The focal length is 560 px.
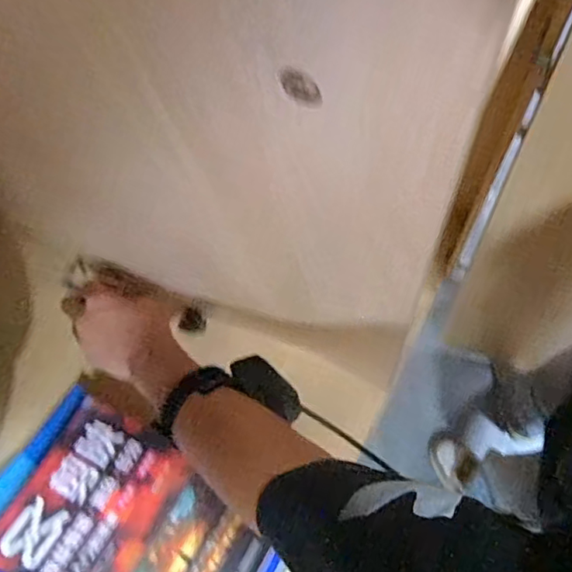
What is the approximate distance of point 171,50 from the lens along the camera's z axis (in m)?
0.691

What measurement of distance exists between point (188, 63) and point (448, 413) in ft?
3.037

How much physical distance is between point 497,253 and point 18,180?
64.7 cm

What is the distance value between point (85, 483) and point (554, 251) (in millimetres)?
681

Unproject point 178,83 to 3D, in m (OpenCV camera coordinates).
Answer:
(-0.119, -0.240, 0.721)

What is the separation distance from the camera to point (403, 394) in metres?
1.274

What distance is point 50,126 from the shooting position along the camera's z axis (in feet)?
2.244

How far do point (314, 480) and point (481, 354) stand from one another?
107.7 cm

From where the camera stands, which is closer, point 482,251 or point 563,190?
point 563,190

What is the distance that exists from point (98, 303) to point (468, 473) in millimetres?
921

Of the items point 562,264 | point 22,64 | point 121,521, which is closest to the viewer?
point 121,521

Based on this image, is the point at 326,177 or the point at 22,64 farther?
the point at 326,177

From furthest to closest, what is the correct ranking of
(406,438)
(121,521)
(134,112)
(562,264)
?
1. (406,438)
2. (562,264)
3. (134,112)
4. (121,521)

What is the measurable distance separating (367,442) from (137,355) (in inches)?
30.95

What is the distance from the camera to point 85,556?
0.545 meters

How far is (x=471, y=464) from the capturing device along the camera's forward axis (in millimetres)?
1191

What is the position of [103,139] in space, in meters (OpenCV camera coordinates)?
(-0.200, -0.167, 0.706)

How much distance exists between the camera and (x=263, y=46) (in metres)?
0.707

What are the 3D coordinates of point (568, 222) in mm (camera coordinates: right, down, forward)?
(408, -92, 753)

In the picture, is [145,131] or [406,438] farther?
[406,438]

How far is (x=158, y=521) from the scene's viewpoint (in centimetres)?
55.1

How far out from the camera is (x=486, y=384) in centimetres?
127.7

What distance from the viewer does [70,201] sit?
27.76 inches
